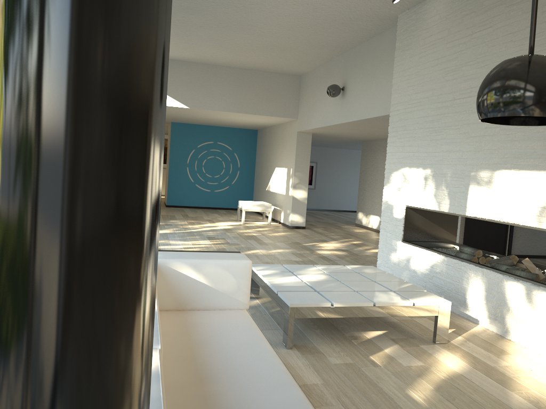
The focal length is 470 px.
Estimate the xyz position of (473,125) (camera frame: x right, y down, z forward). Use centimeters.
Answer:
(175, -63, 413)

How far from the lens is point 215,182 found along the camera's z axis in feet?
41.1

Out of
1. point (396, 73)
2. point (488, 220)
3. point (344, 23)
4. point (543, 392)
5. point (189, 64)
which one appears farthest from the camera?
point (189, 64)

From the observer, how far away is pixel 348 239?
8571mm

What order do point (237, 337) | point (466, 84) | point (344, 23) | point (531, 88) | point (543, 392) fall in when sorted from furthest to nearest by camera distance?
1. point (344, 23)
2. point (466, 84)
3. point (543, 392)
4. point (237, 337)
5. point (531, 88)

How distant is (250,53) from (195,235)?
10.3 feet

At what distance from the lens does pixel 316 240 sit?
321 inches

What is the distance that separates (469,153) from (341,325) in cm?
189

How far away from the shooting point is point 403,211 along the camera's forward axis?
5149 mm

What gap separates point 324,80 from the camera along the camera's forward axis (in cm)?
811

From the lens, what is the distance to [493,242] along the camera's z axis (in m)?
7.63

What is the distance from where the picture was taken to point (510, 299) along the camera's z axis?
3.61 m

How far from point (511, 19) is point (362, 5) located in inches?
74.5

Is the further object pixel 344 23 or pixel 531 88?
pixel 344 23

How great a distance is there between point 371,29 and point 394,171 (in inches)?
78.8

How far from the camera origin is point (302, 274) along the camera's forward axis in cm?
397

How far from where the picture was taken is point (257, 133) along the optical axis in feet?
41.7

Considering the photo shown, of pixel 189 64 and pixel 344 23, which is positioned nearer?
pixel 344 23

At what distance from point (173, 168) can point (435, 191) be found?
8674 mm

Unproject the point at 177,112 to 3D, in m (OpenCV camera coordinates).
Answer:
(-1.97, -1.77, 9.75)

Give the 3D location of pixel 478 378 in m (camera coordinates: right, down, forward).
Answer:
(1.23, 1.08, 2.84)

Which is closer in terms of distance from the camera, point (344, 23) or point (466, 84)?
point (466, 84)

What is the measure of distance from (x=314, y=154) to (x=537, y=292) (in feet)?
36.6
